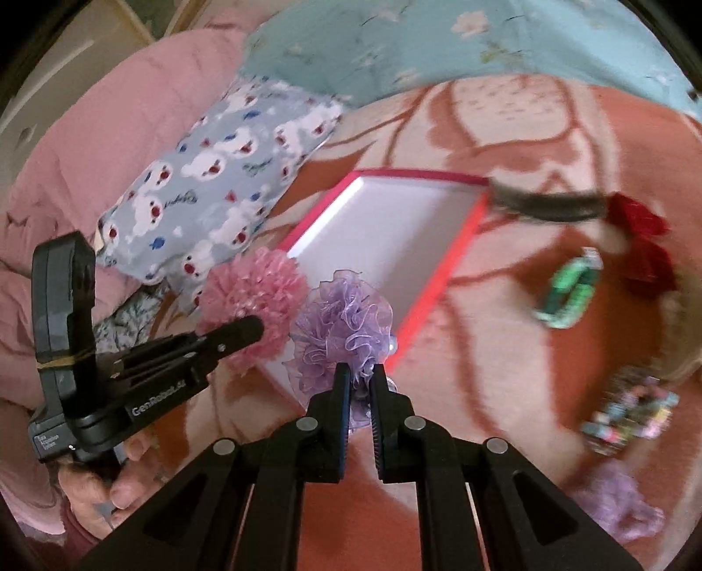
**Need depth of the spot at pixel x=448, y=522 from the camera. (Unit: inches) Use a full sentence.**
The distance between the lens and the spot at pixel x=448, y=522 is 1.6 in.

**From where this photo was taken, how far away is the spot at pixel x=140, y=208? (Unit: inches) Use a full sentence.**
Looking through the camera, the spot at pixel x=140, y=208 is about 14.4 in away.

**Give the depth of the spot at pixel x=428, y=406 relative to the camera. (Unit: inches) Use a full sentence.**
The estimated depth of the spot at pixel x=428, y=406 from the camera is 7.2 in.

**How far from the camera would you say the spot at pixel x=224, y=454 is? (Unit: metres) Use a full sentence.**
Relative to the camera, the spot at pixel x=224, y=454 sits at a depth of 0.062 m.

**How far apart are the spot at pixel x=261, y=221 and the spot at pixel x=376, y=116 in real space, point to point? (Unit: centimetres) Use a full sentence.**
The direct distance between the spot at pixel x=261, y=221 and the spot at pixel x=376, y=116 works out to 30.1 cm.

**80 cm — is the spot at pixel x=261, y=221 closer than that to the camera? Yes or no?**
yes

